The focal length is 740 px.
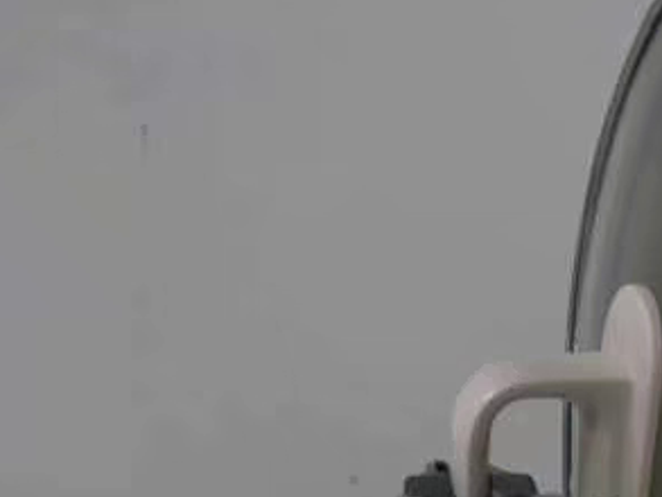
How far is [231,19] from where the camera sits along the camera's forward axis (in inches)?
19.40

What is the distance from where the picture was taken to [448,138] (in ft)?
1.598

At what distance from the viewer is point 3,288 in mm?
502

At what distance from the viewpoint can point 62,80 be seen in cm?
49.9

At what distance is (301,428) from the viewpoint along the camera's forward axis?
1.623 feet

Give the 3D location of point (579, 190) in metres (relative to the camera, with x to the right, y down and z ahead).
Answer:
(0.166, -0.038, 0.482)

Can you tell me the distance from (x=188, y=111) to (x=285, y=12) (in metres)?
0.088

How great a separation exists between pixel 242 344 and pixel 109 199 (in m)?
0.125

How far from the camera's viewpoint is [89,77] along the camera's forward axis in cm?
49.8

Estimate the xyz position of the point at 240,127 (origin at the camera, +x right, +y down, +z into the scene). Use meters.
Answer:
(-0.056, -0.076, 0.494)

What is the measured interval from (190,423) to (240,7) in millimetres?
269

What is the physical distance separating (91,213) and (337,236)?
15.7 centimetres

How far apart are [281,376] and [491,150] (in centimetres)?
20.3

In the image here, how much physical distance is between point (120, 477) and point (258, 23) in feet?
1.010

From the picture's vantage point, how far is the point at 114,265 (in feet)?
1.637

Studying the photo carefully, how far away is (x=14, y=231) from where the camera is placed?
19.74 inches

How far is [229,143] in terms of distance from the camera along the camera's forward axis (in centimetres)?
49.4

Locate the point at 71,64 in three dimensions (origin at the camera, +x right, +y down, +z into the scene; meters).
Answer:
(-0.160, -0.114, 0.498)
